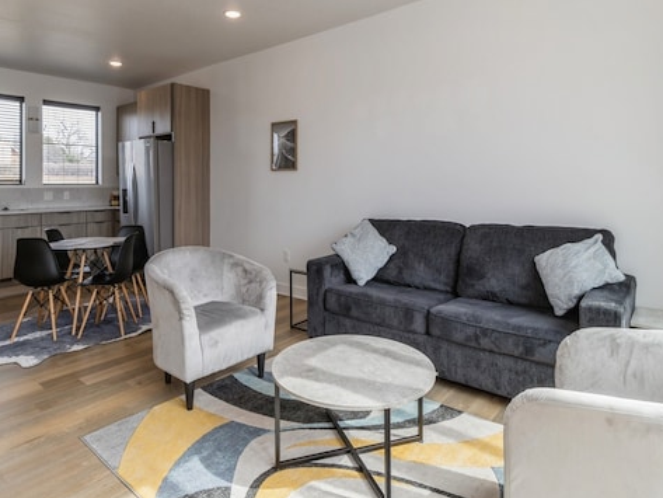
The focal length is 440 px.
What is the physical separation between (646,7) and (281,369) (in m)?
2.97

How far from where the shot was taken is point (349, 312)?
10.5 ft

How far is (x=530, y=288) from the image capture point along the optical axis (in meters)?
2.86

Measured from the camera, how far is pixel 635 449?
3.70 ft

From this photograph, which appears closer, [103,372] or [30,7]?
[103,372]

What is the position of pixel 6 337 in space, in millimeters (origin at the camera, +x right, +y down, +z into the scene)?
(-2615, 706, 3511)

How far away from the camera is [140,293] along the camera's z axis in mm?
4774

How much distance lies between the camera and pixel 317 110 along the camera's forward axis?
4360 mm

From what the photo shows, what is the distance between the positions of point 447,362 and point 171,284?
1705 mm

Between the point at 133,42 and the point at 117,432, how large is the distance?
3.85m

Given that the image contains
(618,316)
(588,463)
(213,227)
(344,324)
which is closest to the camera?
(588,463)

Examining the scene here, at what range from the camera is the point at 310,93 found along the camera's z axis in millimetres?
4393

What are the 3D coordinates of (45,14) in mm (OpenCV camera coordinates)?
(-2475, -2025, 3623)

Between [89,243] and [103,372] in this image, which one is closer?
[103,372]

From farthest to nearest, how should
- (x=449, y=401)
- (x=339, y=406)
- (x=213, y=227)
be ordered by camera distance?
(x=213, y=227) → (x=449, y=401) → (x=339, y=406)

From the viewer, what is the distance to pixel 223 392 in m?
2.73

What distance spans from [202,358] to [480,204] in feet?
7.55

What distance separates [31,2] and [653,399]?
4.68 m

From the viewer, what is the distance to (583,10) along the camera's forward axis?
2867 mm

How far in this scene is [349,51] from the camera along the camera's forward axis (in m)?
4.04

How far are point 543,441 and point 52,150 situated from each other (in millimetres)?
6640

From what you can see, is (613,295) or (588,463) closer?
(588,463)

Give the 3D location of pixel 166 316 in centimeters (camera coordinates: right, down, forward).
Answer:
(-94, 38, 251)
